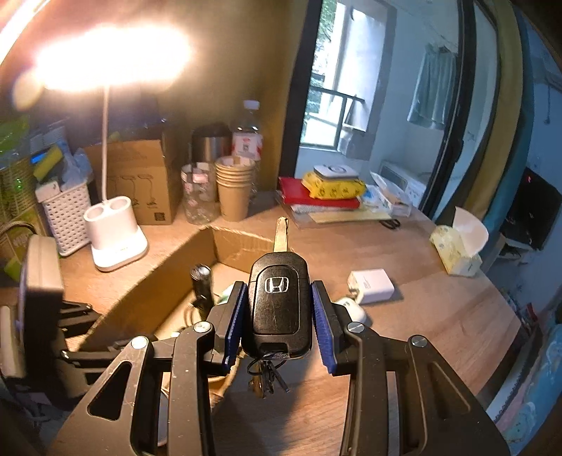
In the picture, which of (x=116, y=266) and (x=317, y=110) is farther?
(x=317, y=110)

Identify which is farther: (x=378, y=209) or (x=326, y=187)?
(x=378, y=209)

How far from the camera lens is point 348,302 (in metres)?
0.26

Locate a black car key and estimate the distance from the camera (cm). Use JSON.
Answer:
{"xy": [278, 301], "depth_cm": 10.4}

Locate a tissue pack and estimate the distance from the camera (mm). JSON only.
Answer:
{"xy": [456, 245], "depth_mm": 336}

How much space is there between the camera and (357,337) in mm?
71

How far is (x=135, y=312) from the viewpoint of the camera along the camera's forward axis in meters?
0.18

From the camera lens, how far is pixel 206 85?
0.36 metres

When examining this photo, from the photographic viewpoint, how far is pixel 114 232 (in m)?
0.28

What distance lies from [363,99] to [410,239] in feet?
6.99

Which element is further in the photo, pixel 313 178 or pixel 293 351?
pixel 313 178

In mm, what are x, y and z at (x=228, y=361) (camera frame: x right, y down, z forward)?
(-18, 48, 67)

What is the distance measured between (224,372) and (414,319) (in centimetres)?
30.5

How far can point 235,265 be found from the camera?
30.5 cm

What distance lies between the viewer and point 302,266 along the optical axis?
0.385 ft

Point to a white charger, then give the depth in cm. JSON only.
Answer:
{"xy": [372, 284], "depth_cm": 27.8}

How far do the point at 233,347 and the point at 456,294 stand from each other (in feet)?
1.39

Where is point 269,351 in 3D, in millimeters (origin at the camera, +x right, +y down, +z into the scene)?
(-3, 57, 89)

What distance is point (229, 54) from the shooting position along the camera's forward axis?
324mm

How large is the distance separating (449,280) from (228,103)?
1.924 ft
